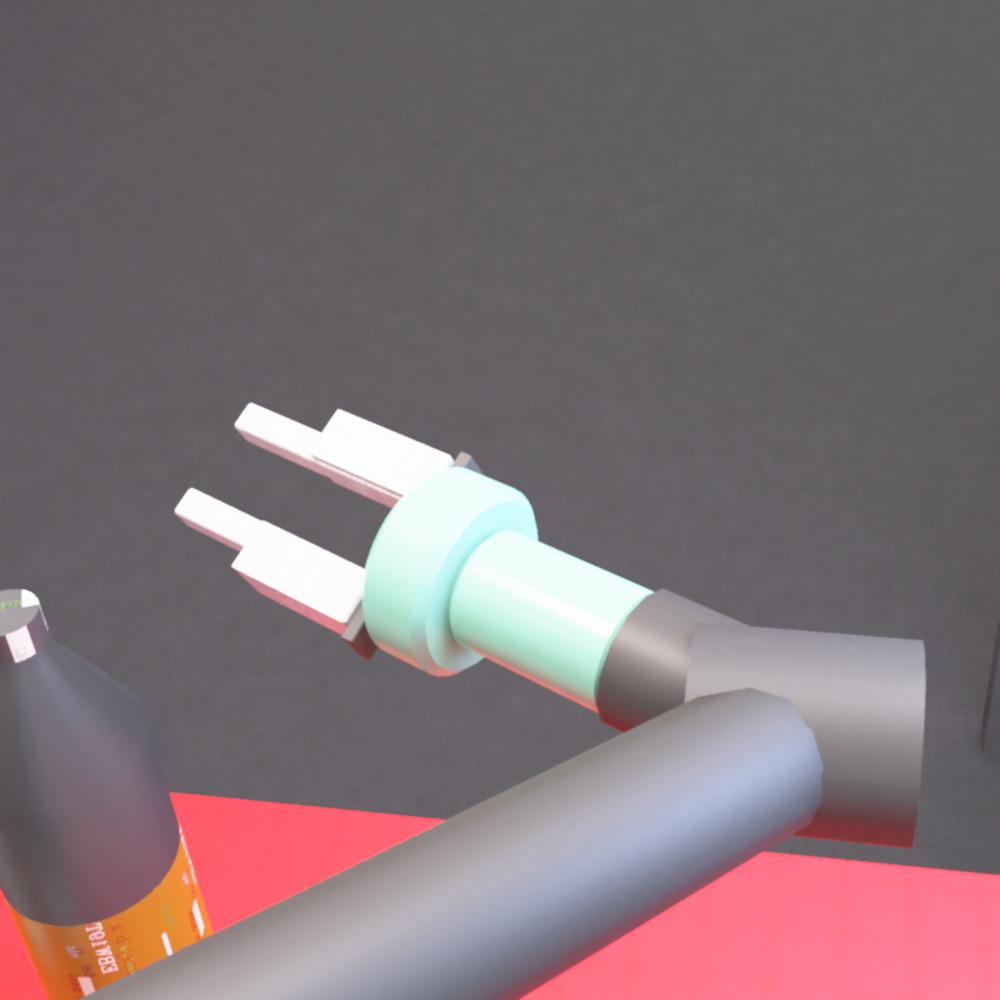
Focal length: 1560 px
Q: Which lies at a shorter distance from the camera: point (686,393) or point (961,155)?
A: Looks like point (686,393).
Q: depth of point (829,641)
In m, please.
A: Close to 0.55 m.
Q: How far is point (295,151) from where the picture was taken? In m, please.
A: The camera is 3.72 m from point (295,151).
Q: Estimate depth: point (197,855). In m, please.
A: 0.95 m or so.
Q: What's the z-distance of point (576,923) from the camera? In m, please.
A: Around 0.45 m.
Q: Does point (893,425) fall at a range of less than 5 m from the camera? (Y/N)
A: Y
